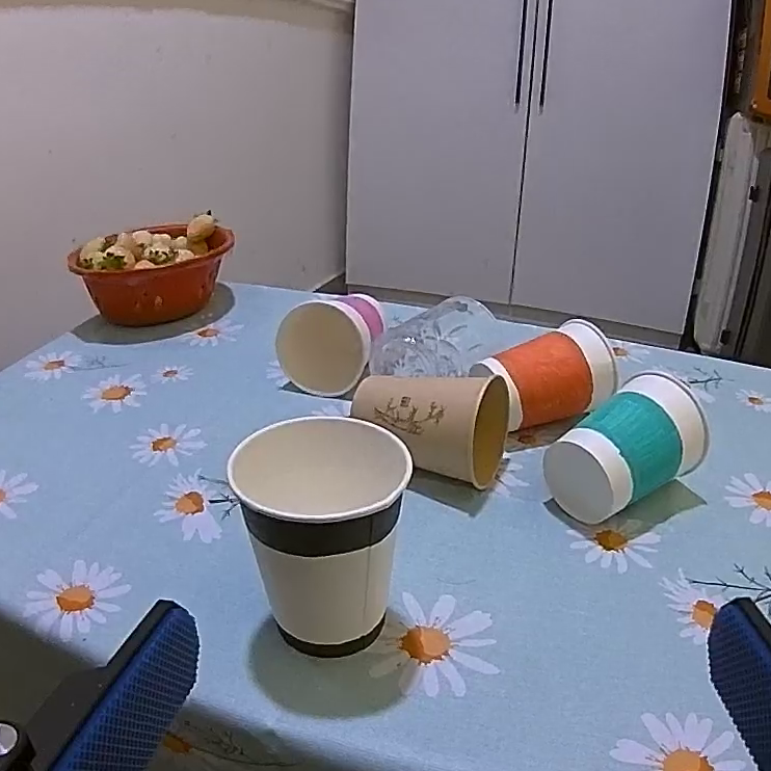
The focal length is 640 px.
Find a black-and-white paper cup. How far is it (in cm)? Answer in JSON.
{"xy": [320, 485], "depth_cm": 27.6}
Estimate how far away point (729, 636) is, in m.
0.10
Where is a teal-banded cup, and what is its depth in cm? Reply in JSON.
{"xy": [643, 439], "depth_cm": 36.0}
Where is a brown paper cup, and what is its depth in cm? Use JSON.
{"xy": [453, 424], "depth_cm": 36.8}
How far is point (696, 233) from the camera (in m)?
1.56
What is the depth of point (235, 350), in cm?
55.9
